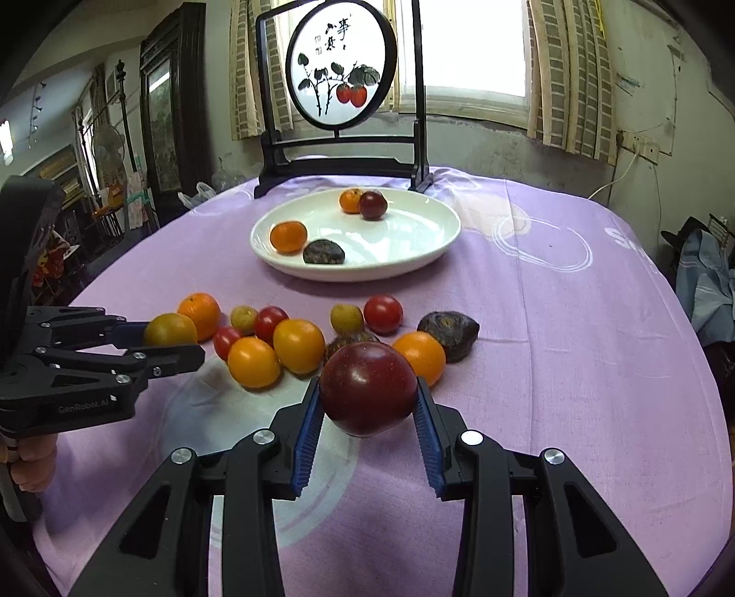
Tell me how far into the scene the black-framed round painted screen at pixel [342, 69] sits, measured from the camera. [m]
0.37 meters
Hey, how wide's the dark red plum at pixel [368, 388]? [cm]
4 centimeters
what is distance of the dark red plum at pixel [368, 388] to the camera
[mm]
93 millimeters
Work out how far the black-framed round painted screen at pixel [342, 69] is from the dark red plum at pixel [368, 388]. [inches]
21 inches
